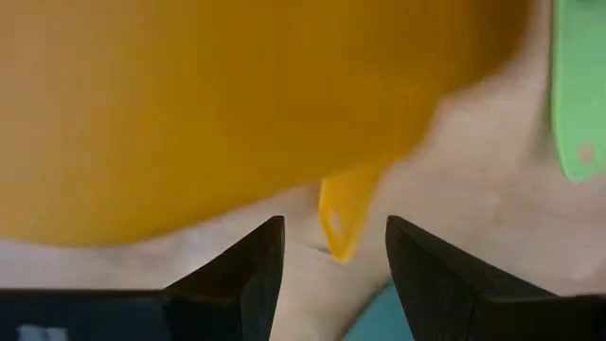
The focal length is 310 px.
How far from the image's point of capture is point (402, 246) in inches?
3.51

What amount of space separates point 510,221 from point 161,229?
209 mm

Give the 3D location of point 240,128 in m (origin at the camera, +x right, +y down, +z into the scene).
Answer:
(-0.023, -0.016, 0.106)

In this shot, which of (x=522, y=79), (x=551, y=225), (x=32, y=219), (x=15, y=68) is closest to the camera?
(x=15, y=68)

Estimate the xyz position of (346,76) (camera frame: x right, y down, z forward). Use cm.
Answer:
(1.4, -3.5, 10.9)

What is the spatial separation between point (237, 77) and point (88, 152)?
5.2cm

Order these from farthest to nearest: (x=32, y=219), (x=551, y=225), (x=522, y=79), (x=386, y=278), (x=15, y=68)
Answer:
(x=551, y=225) > (x=386, y=278) > (x=522, y=79) > (x=32, y=219) > (x=15, y=68)

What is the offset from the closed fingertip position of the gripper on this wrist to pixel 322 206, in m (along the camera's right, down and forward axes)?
(-0.003, -0.004, 0.029)

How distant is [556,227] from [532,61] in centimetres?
14.6

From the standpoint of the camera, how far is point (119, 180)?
0.337 feet

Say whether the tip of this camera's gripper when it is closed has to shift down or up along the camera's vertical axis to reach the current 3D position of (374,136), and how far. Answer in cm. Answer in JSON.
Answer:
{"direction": "up", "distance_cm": 3.4}

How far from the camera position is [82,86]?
8.3cm

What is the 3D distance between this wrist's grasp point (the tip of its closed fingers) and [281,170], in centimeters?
3.1

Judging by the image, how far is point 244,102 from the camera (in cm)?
10.2

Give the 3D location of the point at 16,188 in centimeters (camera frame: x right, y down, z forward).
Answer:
(-8.9, 0.5, 9.3)

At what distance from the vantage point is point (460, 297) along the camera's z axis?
0.06 metres

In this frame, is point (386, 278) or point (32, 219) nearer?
point (32, 219)

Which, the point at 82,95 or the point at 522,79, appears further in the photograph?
the point at 522,79

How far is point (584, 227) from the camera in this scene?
228mm

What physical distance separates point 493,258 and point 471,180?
8.6 cm

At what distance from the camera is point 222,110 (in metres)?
0.10

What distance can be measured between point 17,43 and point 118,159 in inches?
1.50

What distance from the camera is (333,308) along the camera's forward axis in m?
0.19

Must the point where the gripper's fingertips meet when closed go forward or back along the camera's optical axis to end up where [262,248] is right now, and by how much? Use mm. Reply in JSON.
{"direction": "back", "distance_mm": 32}

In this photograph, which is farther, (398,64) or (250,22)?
(398,64)

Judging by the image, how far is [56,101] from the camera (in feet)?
0.27

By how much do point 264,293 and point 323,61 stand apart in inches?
2.93
